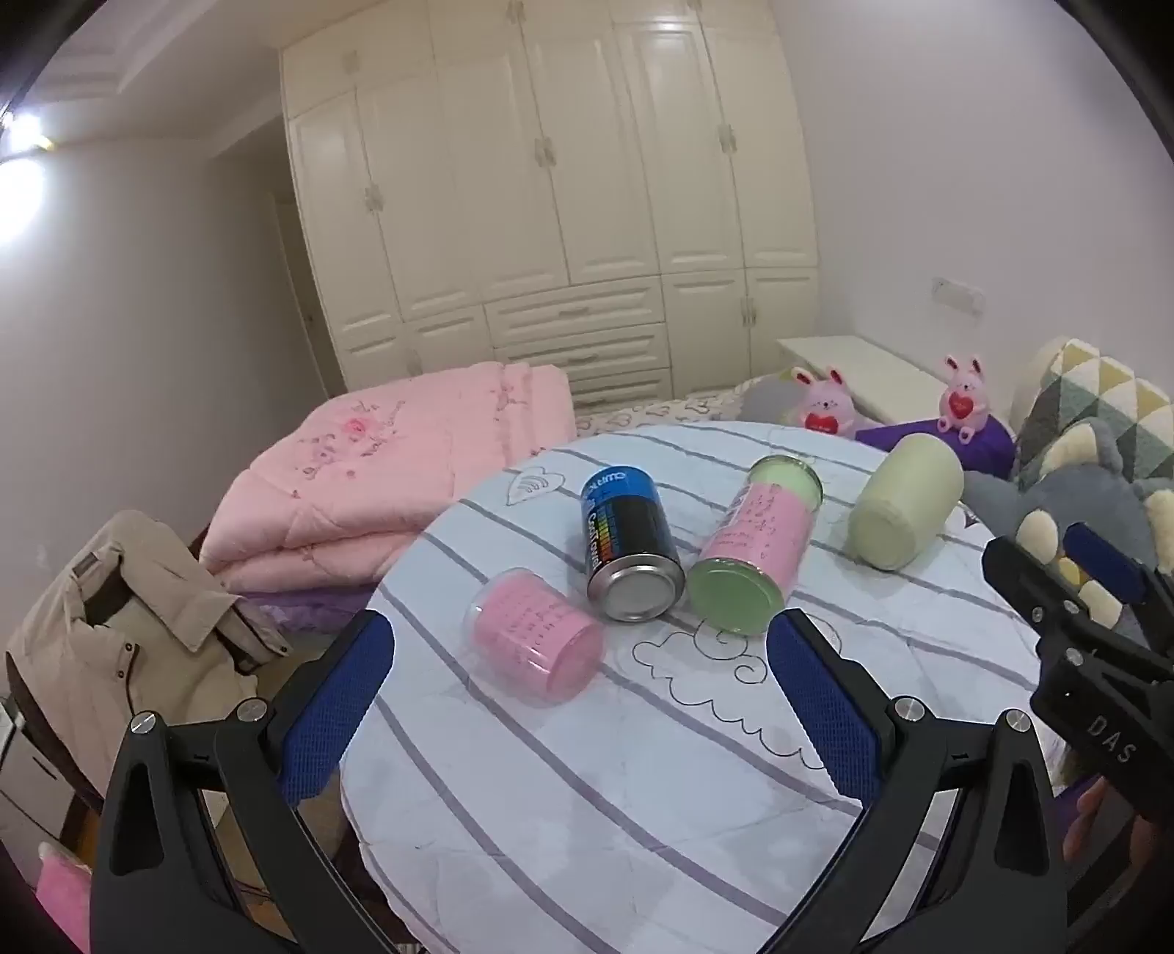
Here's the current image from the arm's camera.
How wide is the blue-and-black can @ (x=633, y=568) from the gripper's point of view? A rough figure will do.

6 centimetres

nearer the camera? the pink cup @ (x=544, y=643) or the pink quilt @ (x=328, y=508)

the pink cup

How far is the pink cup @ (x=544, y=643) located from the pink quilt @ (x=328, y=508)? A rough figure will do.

77 centimetres

